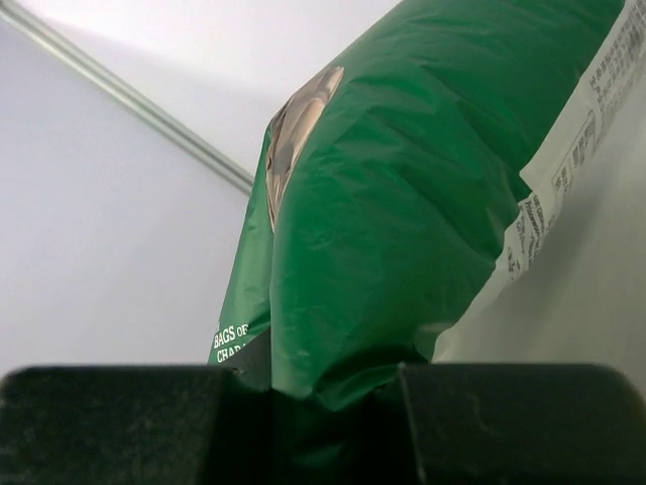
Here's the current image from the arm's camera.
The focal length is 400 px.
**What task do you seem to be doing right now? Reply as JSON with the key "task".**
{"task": "gripping and holding a bag"}

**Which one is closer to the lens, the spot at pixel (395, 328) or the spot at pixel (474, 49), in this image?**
the spot at pixel (395, 328)

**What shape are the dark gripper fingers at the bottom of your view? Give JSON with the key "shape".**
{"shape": "blocky with rounded corners"}

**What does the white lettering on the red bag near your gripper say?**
The bag is green, not red, and the visible white lettering reads "BAGS OF" with a partly hidden word below.

